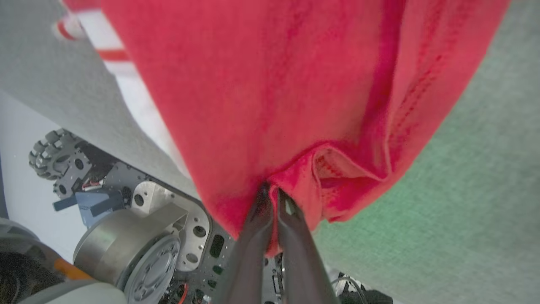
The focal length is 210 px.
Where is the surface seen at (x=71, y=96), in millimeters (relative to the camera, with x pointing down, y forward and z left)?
(-37, 136, 133)

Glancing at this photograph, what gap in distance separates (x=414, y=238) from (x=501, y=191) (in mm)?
45

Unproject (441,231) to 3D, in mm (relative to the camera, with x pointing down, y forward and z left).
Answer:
(41, 104, -89)

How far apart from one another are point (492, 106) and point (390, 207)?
0.06m

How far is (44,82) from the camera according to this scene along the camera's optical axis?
0.14m

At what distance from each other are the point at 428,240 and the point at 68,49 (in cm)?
23.3

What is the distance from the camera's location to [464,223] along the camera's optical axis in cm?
9.8

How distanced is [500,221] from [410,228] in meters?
0.04

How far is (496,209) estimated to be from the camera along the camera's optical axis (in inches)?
3.51

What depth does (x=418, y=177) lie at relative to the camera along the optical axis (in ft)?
0.31

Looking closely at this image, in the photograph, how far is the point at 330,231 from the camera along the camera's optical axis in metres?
0.13

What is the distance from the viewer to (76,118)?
0.494 ft

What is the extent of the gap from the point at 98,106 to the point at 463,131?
194 mm

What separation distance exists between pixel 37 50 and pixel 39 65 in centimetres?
1.1

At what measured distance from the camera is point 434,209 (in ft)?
0.33

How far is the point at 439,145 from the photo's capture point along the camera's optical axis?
85 mm

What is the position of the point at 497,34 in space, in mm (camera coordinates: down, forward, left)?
(-38, 63, -75)

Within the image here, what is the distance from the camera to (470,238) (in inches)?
3.97
